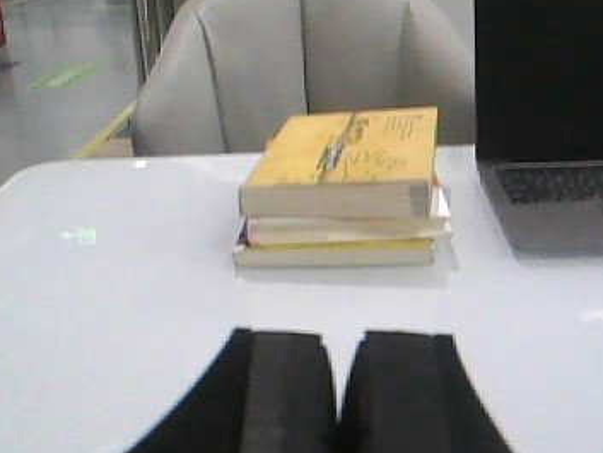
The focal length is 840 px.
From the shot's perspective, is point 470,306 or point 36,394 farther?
point 470,306

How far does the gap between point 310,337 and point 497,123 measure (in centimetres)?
73.3

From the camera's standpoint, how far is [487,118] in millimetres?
813

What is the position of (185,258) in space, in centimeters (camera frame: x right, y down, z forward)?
(-9.2, 2.6, 67.4)

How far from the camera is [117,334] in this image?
565 millimetres

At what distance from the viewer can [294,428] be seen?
95 mm

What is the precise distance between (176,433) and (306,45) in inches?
44.84

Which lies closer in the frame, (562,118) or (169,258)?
(169,258)

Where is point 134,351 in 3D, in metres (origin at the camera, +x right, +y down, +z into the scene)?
(-0.106, 0.079, 0.542)

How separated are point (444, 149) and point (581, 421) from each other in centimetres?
49.5

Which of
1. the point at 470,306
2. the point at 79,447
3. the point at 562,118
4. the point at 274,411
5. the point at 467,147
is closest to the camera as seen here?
the point at 274,411

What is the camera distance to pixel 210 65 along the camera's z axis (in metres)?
1.15

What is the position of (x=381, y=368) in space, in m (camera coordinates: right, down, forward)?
(0.010, 0.018, 0.104)

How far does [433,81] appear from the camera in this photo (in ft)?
3.67

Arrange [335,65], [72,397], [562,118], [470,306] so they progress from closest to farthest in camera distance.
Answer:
[72,397]
[470,306]
[562,118]
[335,65]

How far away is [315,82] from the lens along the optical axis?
1198 mm

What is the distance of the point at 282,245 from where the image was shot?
0.64 metres

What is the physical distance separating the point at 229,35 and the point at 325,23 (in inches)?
5.42

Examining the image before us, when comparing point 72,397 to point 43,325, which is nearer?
point 72,397

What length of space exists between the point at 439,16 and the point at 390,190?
2.040 feet

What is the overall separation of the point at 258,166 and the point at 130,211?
161 mm

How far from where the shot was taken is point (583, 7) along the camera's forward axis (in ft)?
2.57

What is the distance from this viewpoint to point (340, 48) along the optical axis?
3.869 ft
